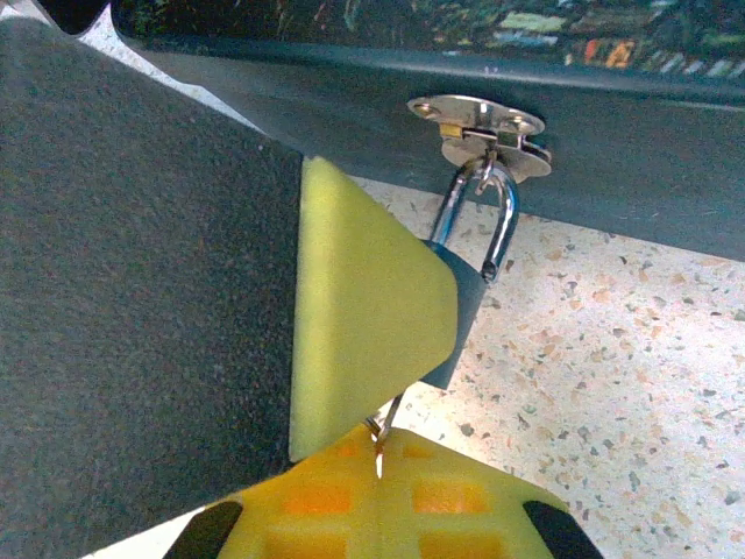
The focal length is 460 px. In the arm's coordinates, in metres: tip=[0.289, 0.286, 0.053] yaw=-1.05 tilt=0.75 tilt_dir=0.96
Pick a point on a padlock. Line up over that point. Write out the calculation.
Padlock: pixel (463, 305)
Spot straight below the gripper: (381, 453)
Error right in the image ≈ 0.020 m
Error up in the image ≈ 0.028 m
Image right, in the arm's axes = (cos(yaw), sin(yaw)) = (cos(-1.05), sin(-1.05)) = (0.498, -0.867)
Image up, in the arm's axes = (-sin(yaw), cos(yaw)) = (0.867, 0.498)
Move = error right × image right + error up × image up = 0.020 × (0.498, -0.867) + 0.028 × (0.867, 0.498) = (0.034, -0.003) m
New position = tip + move = (0.289, 0.286) + (0.034, -0.003) = (0.323, 0.283) m
Length of the move = √(0.034² + (-0.003)²) = 0.034 m
Lined up already (within 0.02 m)? 0.034 ≥ 0.02, so no
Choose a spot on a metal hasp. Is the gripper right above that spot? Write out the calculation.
Metal hasp: pixel (479, 120)
Spot straight below the gripper: (381, 453)
Error right in the image ≈ 0.027 m
Error up in the image ≈ 0.056 m
Image right, in the arm's axes = (cos(yaw), sin(yaw)) = (cos(-1.05), sin(-1.05)) = (0.498, -0.867)
Image up, in the arm's axes = (-sin(yaw), cos(yaw)) = (0.867, 0.498)
Move = error right × image right + error up × image up = 0.027 × (0.498, -0.867) + 0.056 × (0.867, 0.498) = (0.062, 0.004) m
New position = tip + move = (0.289, 0.286) + (0.062, 0.004) = (0.351, 0.290) m
Length of the move = √(0.062² + 0.004²) = 0.062 m
Lined up (within 0.02 m)? 0.062 ≥ 0.02, so no
